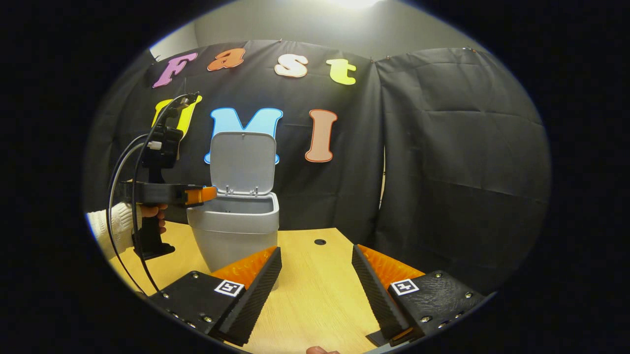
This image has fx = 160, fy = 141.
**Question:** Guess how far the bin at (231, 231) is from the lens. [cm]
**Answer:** 24.2 centimetres

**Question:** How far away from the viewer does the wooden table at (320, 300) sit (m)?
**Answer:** 0.300 metres

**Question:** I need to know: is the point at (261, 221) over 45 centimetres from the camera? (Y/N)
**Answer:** N

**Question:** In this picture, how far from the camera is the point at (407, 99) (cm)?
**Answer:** 60.5 centimetres

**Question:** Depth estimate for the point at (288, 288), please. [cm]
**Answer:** 33.6 centimetres

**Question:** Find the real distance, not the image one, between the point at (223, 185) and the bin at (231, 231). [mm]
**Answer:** 216 millimetres

